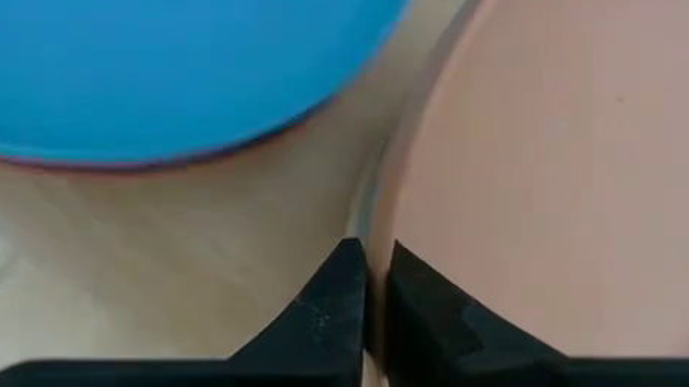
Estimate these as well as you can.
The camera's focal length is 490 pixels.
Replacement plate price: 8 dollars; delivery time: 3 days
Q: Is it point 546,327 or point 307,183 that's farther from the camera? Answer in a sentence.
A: Point 307,183 is more distant.
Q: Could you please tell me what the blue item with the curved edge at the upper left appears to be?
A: A blue plate
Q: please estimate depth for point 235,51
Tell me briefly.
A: Estimated at 16.5 cm.
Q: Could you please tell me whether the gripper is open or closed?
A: The gripper is closed on the rim of the peach-coloured item.
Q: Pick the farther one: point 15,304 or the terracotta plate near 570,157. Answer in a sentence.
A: It would be point 15,304.
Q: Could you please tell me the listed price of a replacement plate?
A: 8 dollars
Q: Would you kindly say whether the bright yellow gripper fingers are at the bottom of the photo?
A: Yes, but they're black, not yellow.
